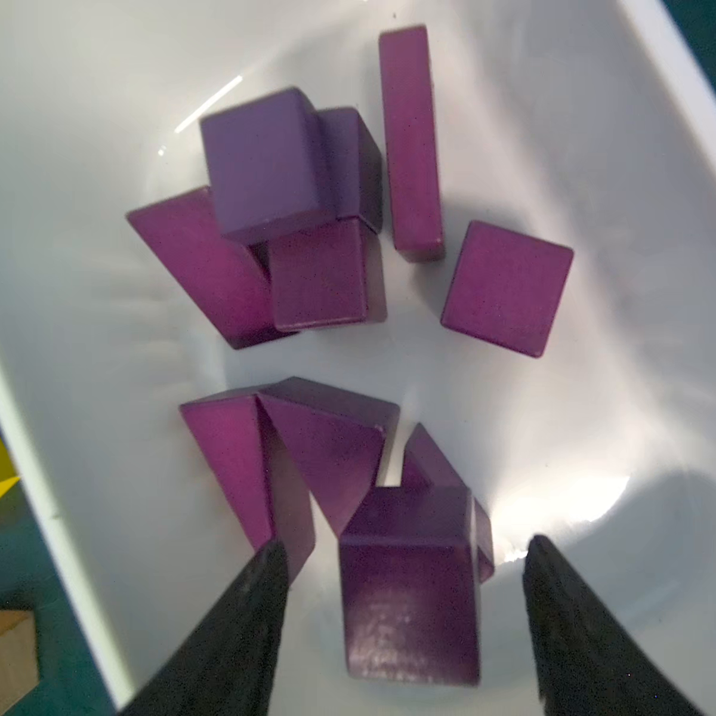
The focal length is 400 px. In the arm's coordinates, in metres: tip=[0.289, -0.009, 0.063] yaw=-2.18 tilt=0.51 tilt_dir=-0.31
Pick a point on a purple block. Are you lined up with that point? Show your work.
Purple block: at (409, 595)
Going straight down, the gripper lands at: (399, 565)
Offset right in the picture ≈ 0.003 m
Offset up in the picture ≈ 0.000 m
Picture right, in the arm's axes = (cos(yaw), sin(yaw)) = (cos(-2.18), sin(-2.18)) = (-0.572, -0.820)
Picture up, in the arm's axes = (-sin(yaw), cos(yaw)) = (0.820, -0.572)
Move = offset right * picture right + offset up * picture up = 0.003 * (-0.572, -0.820) + 0.000 * (0.820, -0.572) = (-0.002, -0.002) m
New position = tip + move = (0.289, -0.009) + (-0.002, -0.002) = (0.287, -0.011) m
Distance to move = sqrt((-0.002)^2 + (-0.002)^2) = 0.003 m
Lined up (within 0.02 m)? 0.003 < 0.02, so yes
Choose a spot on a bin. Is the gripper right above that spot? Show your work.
Bin: at (691, 310)
Going straight down, the gripper lands at: (399, 565)
Offset right in the picture ≈ 0.068 m
Offset up in the picture ≈ 0.057 m
Picture right, in the arm's axes = (cos(yaw), sin(yaw)) = (cos(-2.18), sin(-2.18)) = (-0.572, -0.820)
Picture up, in the arm's axes = (-sin(yaw), cos(yaw)) = (0.820, -0.572)
Move = offset right * picture right + offset up * picture up = 0.068 * (-0.572, -0.820) + 0.057 * (0.820, -0.572) = (0.008, -0.088) m
New position = tip + move = (0.289, -0.009) + (0.008, -0.088) = (0.297, -0.097) m
Distance to move = sqrt(0.008^2 + (-0.088)^2) = 0.088 m
Lined up (within 0.02 m)? 0.088 >= 0.02, so no
